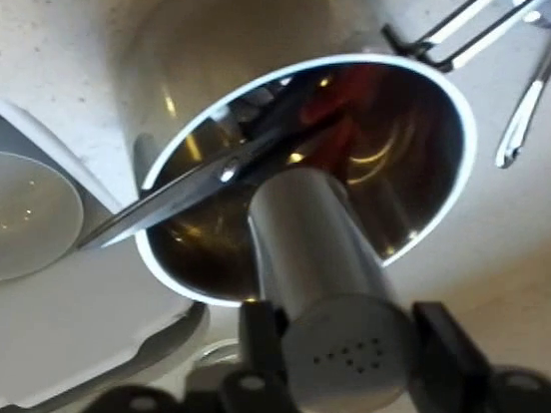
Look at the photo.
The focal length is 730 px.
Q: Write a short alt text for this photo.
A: Scissors and a metal shaker in a shiny pot
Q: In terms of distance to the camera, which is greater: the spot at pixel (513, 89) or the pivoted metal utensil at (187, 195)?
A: The spot at pixel (513, 89).
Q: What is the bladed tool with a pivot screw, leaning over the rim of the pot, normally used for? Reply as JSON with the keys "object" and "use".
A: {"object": "scissors", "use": "cutting things"}
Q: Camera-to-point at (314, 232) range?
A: Roughly 0.181 m.
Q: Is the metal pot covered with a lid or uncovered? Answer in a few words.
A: Uncovered
